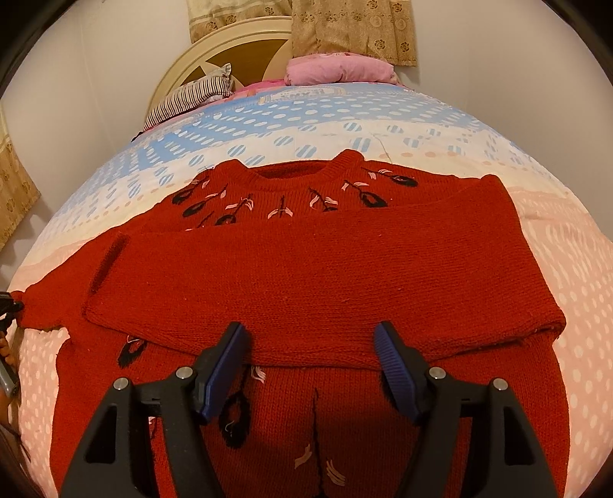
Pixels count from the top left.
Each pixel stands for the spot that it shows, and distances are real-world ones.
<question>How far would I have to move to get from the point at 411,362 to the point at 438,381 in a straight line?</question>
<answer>Somewhere around 1.4 cm.</answer>
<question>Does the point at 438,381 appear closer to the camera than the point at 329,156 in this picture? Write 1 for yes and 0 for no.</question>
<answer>1</answer>
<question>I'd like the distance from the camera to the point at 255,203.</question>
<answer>Looks like 20.5 cm.</answer>
